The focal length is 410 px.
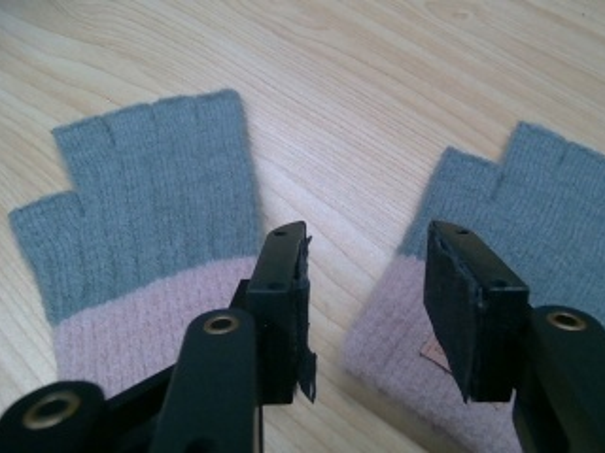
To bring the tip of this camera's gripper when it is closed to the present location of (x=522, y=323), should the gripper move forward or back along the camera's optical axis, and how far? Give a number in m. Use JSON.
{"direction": "back", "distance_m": 0.043}

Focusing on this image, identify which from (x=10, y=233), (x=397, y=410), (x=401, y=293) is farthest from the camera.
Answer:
(x=10, y=233)

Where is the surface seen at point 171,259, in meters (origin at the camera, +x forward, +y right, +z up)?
(0.185, -0.057, -0.014)

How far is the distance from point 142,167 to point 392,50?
154 millimetres

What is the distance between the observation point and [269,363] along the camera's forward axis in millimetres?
75

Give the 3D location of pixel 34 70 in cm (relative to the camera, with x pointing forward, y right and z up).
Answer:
(24.5, -15.3, 9.0)

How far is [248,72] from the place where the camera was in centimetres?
23.6

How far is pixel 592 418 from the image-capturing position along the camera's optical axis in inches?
1.82

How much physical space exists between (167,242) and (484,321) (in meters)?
0.151

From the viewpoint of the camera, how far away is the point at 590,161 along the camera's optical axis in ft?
0.627

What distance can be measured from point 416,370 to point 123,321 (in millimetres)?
120

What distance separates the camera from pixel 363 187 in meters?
0.196

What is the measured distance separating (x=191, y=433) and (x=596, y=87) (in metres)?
0.263

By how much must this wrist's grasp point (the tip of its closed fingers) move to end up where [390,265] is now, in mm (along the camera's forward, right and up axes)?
(66, 22, -10)

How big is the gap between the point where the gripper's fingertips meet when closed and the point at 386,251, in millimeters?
73

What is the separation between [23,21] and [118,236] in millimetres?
176

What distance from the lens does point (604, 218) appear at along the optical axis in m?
0.179

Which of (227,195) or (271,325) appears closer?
(271,325)

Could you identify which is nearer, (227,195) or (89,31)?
(227,195)

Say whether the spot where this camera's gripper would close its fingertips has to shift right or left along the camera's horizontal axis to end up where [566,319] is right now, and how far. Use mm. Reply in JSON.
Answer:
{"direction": "right", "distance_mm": 27}

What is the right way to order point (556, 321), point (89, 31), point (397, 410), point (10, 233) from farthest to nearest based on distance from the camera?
point (89, 31)
point (10, 233)
point (397, 410)
point (556, 321)

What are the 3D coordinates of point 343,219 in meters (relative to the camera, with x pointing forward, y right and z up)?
(0.189, 0.019, 0.003)

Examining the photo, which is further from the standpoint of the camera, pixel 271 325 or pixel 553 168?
pixel 553 168

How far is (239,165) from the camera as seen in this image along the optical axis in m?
0.205

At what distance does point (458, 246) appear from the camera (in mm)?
85

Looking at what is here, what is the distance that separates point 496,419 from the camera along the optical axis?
5.75 inches

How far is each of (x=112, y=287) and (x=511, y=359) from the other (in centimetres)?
16.1
